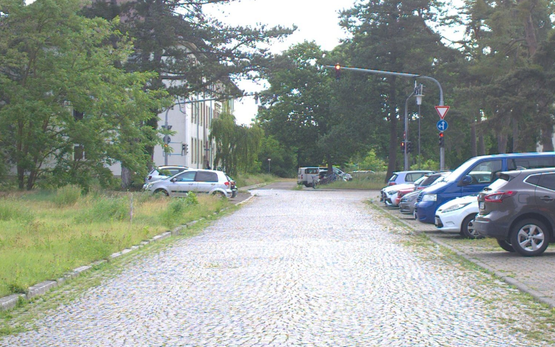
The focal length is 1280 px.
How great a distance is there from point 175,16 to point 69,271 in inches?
2303

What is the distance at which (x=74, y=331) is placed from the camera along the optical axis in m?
12.8

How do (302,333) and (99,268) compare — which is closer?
(302,333)

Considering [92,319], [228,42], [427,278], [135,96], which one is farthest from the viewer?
[228,42]

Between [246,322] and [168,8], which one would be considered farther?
[168,8]

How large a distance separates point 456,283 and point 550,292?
167 cm

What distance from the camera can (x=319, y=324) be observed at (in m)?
12.4

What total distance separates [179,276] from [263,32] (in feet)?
189

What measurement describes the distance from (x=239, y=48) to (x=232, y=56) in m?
1.21

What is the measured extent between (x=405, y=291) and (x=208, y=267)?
5.12 m

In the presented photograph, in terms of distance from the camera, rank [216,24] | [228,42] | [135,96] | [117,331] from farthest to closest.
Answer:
[216,24], [228,42], [135,96], [117,331]

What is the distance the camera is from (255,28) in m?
79.8

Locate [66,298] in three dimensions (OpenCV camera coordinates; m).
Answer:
(-2.67, 1.57, 16.20)

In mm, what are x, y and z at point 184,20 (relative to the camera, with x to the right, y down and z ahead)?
(-5423, -8845, 74070)

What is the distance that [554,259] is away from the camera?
22634mm

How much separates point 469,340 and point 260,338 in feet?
6.20

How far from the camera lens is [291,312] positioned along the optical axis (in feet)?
44.9

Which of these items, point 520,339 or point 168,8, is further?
point 168,8

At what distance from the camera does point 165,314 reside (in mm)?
13760

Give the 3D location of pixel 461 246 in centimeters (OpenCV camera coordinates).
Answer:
(386, 152, 2679)

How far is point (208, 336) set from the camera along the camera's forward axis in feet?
38.8

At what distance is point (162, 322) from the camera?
13.1 metres

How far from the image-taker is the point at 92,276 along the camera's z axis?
18.5 m
